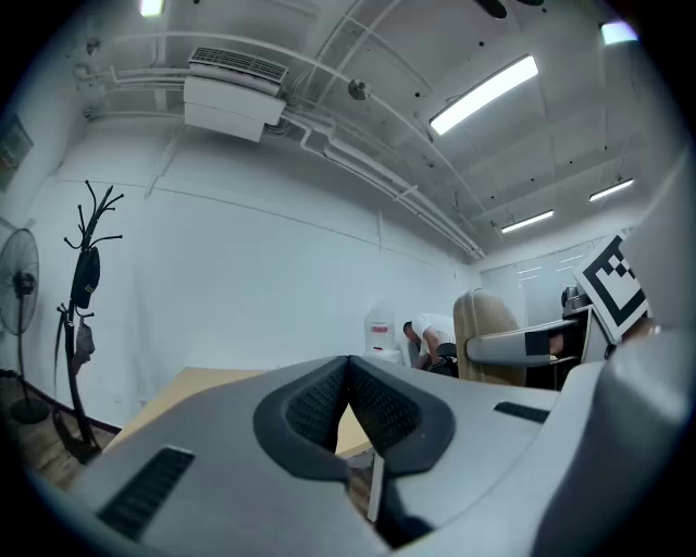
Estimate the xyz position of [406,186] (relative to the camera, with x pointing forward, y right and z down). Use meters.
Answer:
(2.103, 0.805, -1.276)

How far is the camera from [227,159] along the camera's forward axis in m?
1.403

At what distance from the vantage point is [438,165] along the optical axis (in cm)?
282.5

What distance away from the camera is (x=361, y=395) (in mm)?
92

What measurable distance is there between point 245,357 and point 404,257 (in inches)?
102.29

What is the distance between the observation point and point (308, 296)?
1643 mm

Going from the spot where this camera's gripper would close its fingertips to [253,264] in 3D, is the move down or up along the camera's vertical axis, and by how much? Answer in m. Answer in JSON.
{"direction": "up", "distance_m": 0.159}

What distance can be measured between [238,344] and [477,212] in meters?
6.102

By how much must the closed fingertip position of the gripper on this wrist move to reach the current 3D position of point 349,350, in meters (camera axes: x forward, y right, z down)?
(1.652, -0.006, 0.789)

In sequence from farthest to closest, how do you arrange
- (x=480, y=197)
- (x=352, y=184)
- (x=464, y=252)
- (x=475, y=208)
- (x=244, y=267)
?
(x=464, y=252) → (x=475, y=208) → (x=480, y=197) → (x=352, y=184) → (x=244, y=267)

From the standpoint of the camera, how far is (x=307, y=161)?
2.032 metres

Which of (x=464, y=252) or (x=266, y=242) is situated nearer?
(x=266, y=242)

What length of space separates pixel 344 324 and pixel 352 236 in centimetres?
114.6

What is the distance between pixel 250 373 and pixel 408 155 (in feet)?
13.035

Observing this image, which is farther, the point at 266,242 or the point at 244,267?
the point at 266,242

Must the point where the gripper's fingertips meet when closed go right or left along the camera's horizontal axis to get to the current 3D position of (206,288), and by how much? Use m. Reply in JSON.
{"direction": "left", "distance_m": 1.211}

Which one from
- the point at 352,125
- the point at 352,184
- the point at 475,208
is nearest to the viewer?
the point at 352,125

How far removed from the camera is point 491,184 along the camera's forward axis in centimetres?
297.4

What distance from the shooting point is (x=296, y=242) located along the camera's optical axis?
1699mm

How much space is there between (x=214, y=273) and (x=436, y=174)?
4225 mm

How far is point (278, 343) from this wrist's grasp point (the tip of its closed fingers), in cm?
152.6

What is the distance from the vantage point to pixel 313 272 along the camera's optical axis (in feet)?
5.700

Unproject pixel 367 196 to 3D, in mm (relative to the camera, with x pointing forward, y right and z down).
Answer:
(2558, 291, -1324)

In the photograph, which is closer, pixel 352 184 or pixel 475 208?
pixel 352 184

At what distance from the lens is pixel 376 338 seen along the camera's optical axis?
71.26 inches

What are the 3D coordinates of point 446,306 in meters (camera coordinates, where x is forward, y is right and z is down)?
(3.298, 2.137, 0.662)

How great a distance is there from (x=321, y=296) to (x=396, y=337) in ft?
4.160
